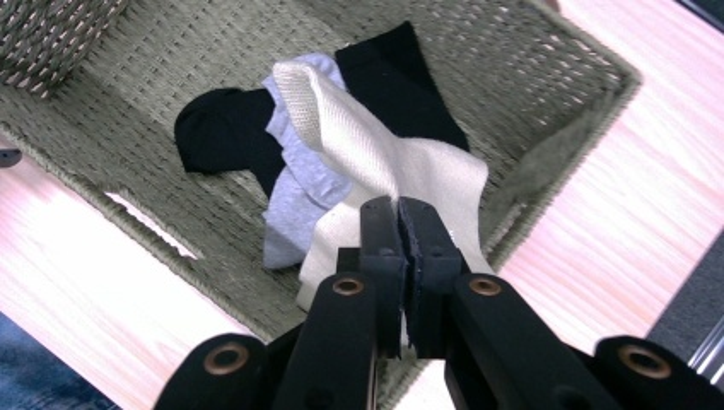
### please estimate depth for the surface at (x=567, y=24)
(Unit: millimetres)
The depth is 221 mm.

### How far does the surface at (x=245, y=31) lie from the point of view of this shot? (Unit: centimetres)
Estimated at 33.7 cm.

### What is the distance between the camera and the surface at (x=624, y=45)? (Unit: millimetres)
336 mm or so.

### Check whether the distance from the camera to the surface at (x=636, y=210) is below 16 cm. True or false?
False.

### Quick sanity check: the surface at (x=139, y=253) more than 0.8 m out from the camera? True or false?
False.

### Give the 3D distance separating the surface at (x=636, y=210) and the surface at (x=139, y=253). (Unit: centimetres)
44.9 cm

